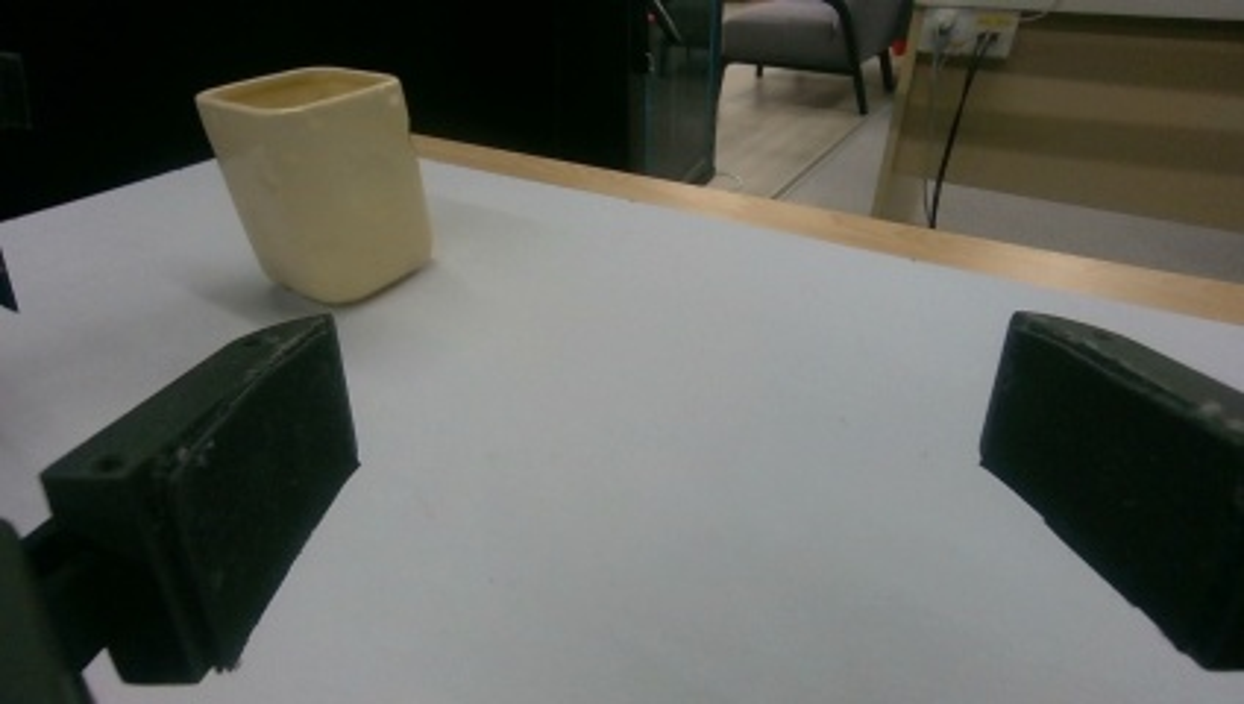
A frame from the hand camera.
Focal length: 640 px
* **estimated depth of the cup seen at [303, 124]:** 30.0 cm
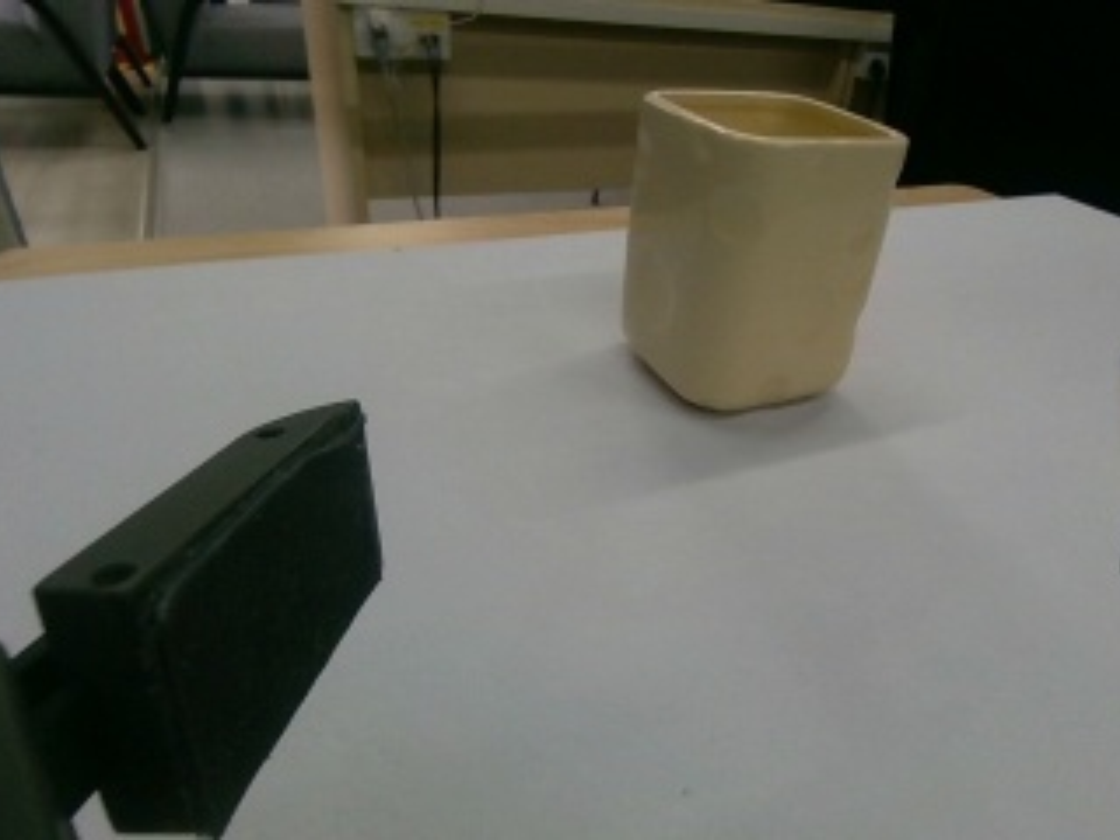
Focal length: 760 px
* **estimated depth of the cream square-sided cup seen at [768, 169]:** 25.3 cm
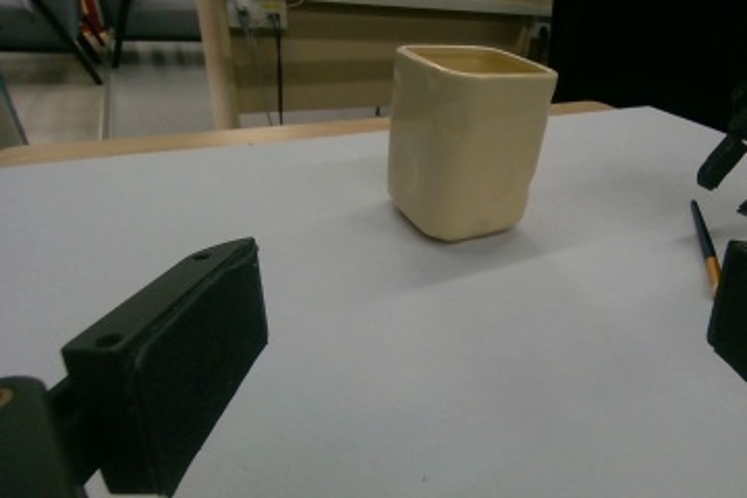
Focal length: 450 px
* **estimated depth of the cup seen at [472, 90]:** 24.4 cm
